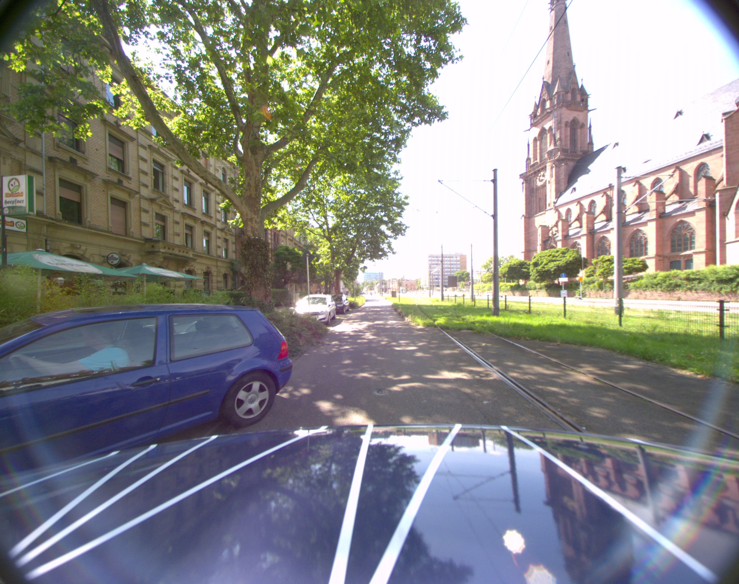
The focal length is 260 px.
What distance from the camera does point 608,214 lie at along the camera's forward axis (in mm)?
49621

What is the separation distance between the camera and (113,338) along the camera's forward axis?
227 centimetres

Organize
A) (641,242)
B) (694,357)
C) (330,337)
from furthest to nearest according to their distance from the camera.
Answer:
(641,242), (330,337), (694,357)

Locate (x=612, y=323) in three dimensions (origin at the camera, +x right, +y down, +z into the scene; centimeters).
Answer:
(1053, 123, 1132)

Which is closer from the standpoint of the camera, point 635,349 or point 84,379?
point 84,379

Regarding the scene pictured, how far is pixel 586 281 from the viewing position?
36.7 metres

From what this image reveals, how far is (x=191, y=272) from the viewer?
22.5m

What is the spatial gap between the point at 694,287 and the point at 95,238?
46.9 meters

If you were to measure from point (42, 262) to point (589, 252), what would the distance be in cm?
6603

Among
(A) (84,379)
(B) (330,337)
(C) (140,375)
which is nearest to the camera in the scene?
(A) (84,379)

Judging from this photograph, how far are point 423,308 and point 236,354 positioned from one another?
19784 mm

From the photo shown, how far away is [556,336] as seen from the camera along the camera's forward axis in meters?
7.94

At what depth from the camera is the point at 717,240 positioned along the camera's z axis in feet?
91.7

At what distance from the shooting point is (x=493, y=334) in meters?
8.98

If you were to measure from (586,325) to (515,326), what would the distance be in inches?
122

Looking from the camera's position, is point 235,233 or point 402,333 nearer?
point 402,333

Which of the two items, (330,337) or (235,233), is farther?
(235,233)

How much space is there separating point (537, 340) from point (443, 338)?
9.02ft

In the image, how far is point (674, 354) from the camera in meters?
5.96

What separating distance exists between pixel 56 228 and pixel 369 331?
16.0 metres

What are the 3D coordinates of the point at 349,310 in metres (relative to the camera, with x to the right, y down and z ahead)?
(-1.87, 1.34, 22.42)

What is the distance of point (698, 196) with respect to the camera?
34.5 meters

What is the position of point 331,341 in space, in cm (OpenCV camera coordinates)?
(-139, 161, 907)
